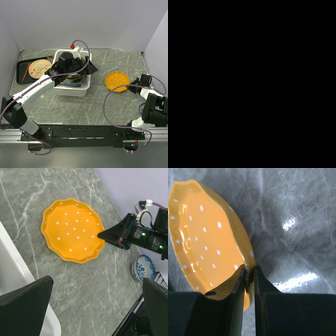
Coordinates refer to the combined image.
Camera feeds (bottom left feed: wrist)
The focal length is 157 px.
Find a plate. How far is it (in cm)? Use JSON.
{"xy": [73, 230], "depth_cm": 47.2}
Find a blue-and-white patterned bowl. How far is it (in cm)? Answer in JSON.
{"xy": [144, 268], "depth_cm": 64.5}
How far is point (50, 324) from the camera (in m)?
0.23
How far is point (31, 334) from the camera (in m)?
0.11
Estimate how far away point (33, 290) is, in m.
0.11
